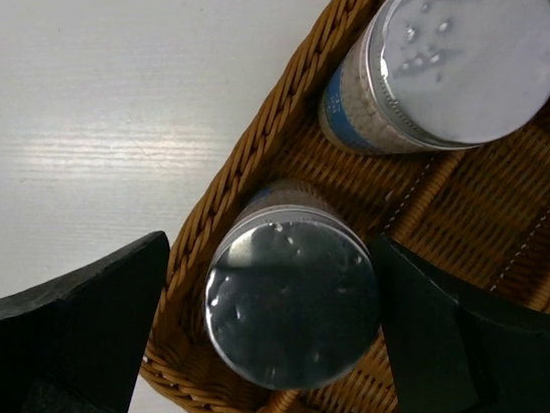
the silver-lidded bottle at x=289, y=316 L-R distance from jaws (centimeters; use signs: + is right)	0.8
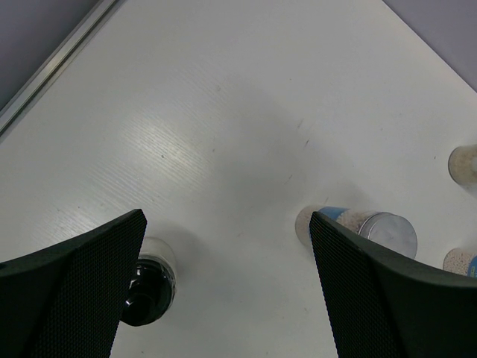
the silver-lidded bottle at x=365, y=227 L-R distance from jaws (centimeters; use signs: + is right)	12.2
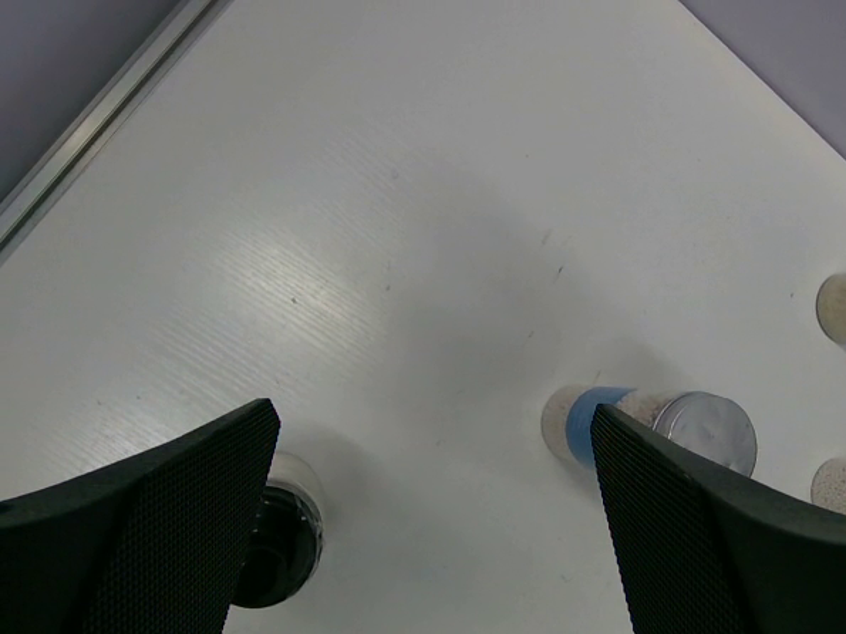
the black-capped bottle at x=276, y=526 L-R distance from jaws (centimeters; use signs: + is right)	-7.5
